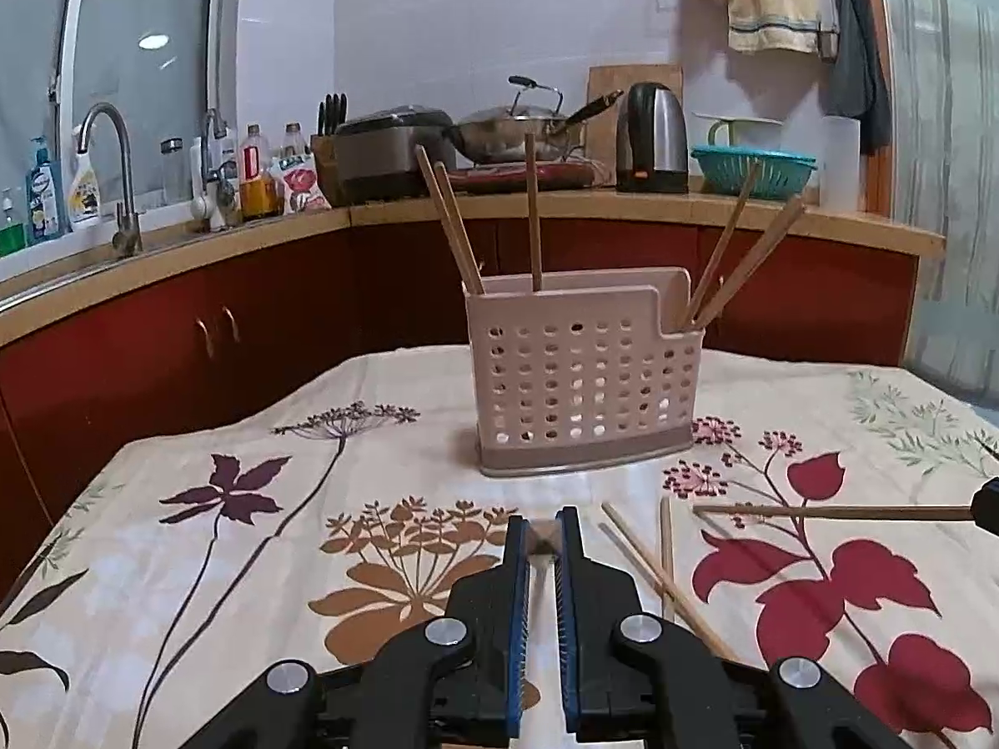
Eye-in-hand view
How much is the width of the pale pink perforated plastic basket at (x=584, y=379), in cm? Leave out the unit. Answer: 18.0
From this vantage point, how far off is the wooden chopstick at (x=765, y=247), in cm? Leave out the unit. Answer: 34.4
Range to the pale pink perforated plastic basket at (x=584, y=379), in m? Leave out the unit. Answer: 0.382
